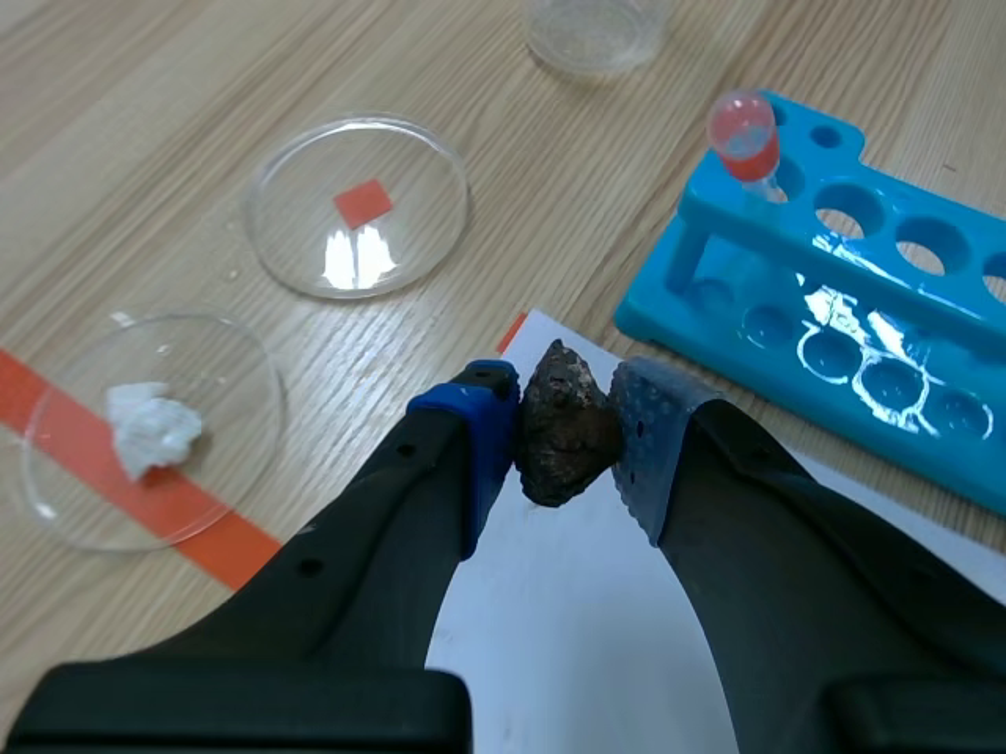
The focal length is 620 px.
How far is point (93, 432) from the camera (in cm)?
21.7
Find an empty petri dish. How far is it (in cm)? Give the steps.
Location: (357, 206)
Opposite edges: (259, 256), (457, 157)
Span in the image = sqrt((457 - 259)^2 + (256 - 157)^2) = 221 px
True span: about 9.3 cm
Distance from the camera = focal length * true span / span in the image = 620 * 9.3 / 221 = 26.1 cm
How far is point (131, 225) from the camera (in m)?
0.256
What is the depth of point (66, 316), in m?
0.238
